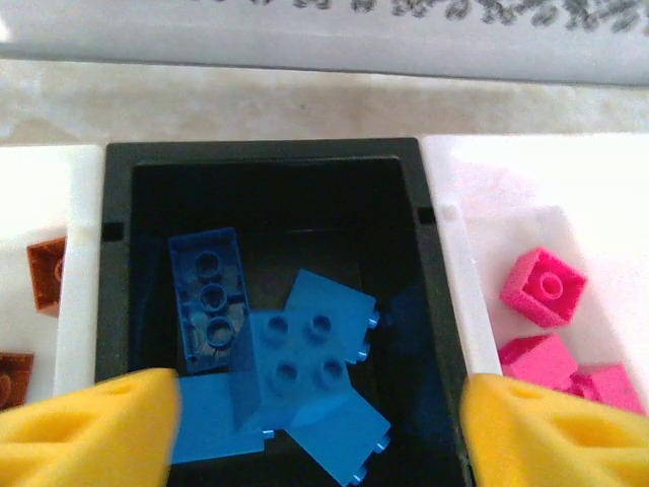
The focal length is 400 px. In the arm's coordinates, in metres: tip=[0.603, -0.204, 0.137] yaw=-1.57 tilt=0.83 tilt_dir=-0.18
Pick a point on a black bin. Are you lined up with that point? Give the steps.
Black bin: at (427, 254)
Spot straight below the gripper: (294, 393)
Offset right in the picture ~ 0.047 m
Offset up in the picture ~ 0.049 m
Picture right, in the arm's axes = (cos(yaw), sin(yaw)) = (cos(-1.57), sin(-1.57)) = (0.001, -1.000)
Picture up, in the arm's axes = (-sin(yaw), cos(yaw)) = (1.000, 0.001)
Move = offset right * picture right + offset up * picture up = 0.047 * (0.001, -1.000) + 0.049 * (1.000, 0.001) = (0.049, -0.047) m
New position = tip + move = (0.603, -0.204) + (0.049, -0.047) = (0.652, -0.251) m
Length of the move = sqrt(0.049**2 + (-0.047)**2) = 0.068 m
Lined up (within 0.02 m)? 0.068 >= 0.02, so no
